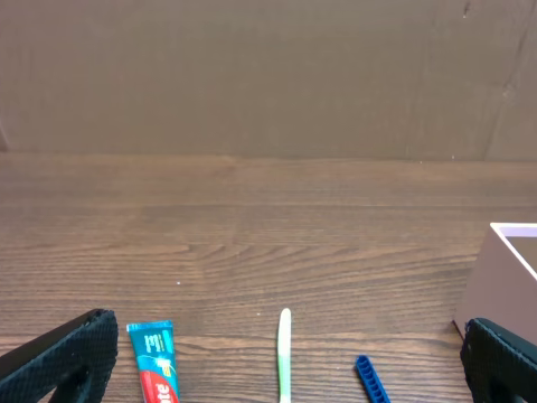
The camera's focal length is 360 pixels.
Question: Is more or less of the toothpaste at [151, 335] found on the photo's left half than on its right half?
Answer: more

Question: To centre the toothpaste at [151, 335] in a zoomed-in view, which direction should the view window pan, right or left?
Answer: left

